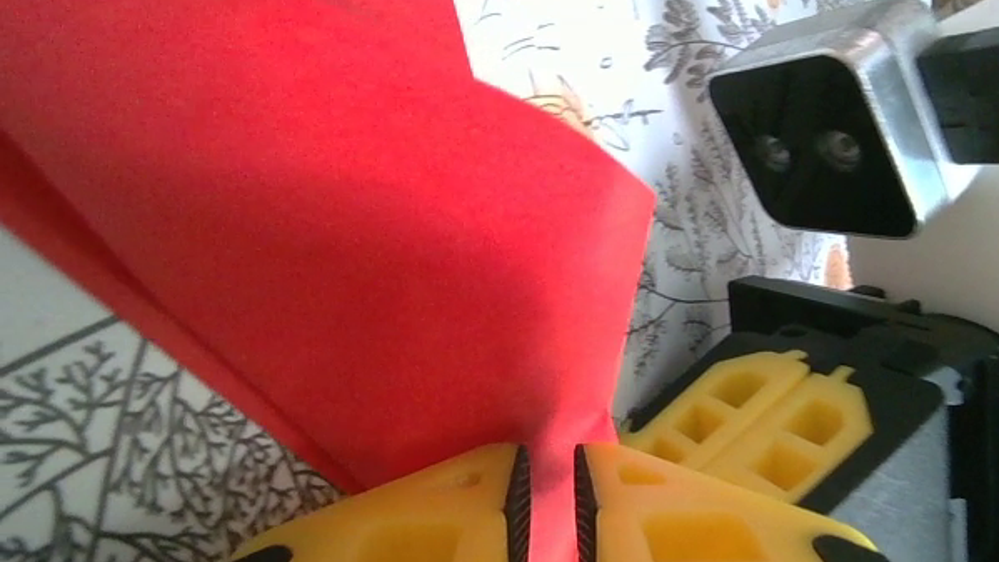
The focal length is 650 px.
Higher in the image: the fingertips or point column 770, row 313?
point column 770, row 313

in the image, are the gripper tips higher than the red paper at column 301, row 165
no

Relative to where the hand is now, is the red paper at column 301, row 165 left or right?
left

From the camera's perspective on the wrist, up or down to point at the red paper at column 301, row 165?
up

